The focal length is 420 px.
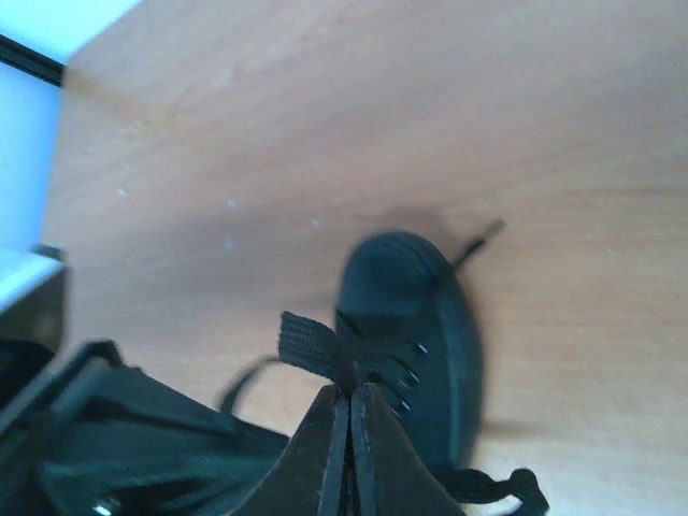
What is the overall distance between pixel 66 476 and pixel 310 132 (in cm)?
29.1

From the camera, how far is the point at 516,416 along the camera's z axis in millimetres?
233

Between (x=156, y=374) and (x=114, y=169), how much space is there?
0.281m

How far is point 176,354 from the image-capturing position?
40.3cm

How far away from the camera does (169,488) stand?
14.8 centimetres

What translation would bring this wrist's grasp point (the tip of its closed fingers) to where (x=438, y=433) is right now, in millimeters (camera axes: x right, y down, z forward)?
(48, 60, 127)

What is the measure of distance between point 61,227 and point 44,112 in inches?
10.05

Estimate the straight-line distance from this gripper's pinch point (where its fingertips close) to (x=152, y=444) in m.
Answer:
0.089

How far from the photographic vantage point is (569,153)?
0.241 meters

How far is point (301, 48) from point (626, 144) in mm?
278

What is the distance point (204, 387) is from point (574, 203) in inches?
12.77

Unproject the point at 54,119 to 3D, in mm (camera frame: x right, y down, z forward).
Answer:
(-499, -236, 715)

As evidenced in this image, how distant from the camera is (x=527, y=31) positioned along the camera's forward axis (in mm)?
267

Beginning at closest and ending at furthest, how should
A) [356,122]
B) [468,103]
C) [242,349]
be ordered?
[468,103] < [356,122] < [242,349]

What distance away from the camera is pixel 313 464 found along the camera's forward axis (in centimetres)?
6.0

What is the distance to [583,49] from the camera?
0.808 feet

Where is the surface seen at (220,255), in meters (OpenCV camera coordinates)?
(-0.115, -0.002, 0.392)

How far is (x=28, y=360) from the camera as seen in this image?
0.436 ft

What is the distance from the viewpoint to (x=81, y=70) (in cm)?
65.5

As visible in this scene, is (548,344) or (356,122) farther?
(356,122)

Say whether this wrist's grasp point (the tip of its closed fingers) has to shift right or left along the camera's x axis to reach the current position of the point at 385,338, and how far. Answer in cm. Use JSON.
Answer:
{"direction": "right", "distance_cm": 2.2}

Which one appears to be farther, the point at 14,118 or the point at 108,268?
the point at 14,118

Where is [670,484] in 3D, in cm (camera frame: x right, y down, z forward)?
(15.1, 10.5, 19.3)

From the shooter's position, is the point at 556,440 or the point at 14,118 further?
the point at 14,118

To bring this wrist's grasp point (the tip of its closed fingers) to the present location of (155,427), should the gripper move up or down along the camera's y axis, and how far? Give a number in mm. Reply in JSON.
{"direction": "down", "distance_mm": 28}

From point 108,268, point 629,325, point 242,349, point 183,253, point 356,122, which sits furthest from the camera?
point 108,268

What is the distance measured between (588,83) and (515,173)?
0.064 metres
